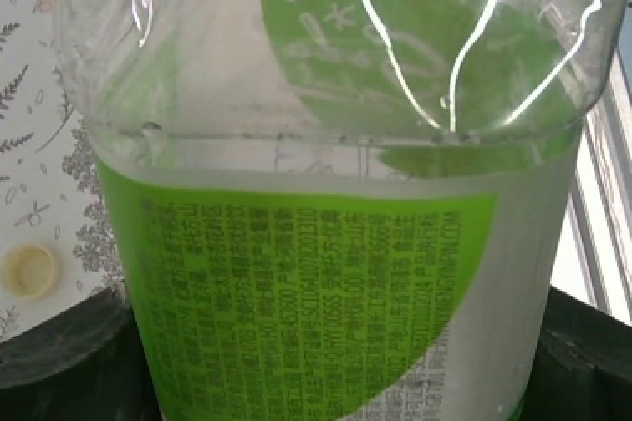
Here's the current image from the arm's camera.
The small yellowish bottle cap: how wide, in cm? Answer: 3.3
